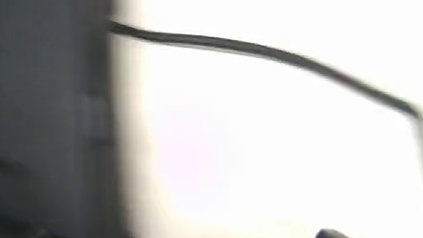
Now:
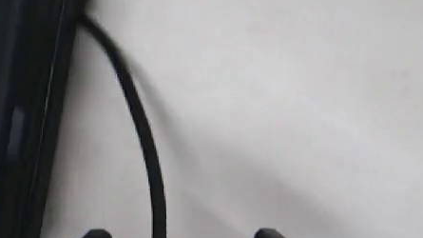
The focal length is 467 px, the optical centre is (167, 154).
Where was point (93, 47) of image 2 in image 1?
[125, 46]
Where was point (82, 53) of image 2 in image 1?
[118, 55]
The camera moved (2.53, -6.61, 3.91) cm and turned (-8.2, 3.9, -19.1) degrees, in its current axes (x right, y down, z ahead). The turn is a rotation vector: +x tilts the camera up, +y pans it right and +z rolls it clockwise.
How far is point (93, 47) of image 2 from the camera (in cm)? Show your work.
Match in image 1: (125, 46)
Lens distortion: small
With the camera's turn undone = (125, 46) rotated by (8.2, -3.9, 19.1) degrees = (142, -41)
Shift in y = -41 - 47 = -88 px
Pixels from centre = -41 - 154 = -195 px
Depth = (focal length * move down - pixels from centre * move ahead) / shift = (467 * (-6.61) - (-195) * 3.91) / (-88) = (-3086.87 - (-762.45)) / (-88) = -2324.42 / (-88) = 26.4 cm
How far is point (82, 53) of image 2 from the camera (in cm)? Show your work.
Match in image 1: (118, 55)
Lens distortion: small
With the camera's turn undone = (118, 55) rotated by (8.2, -3.9, 19.1) degrees = (132, -34)
Shift in y = -34 - 53 = -87 px
Pixels from centre = -34 - 154 = -188 px
Depth = (focal length * move down - pixels from centre * move ahead) / shift = (467 * (-6.61) - (-188) * 3.91) / (-87) = (-3086.87 - (-735.08)) / (-87) = -2351.79 / (-87) = 27.0 cm
